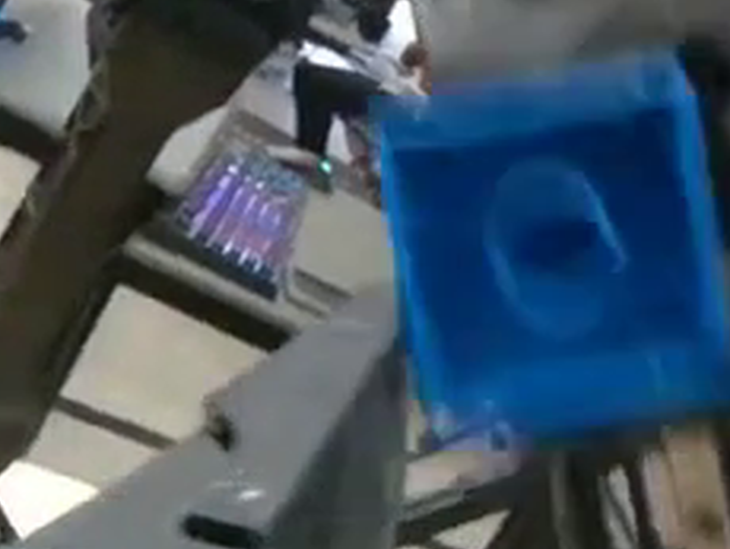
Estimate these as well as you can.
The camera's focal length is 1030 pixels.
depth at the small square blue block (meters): 0.104
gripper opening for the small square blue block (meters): 0.032
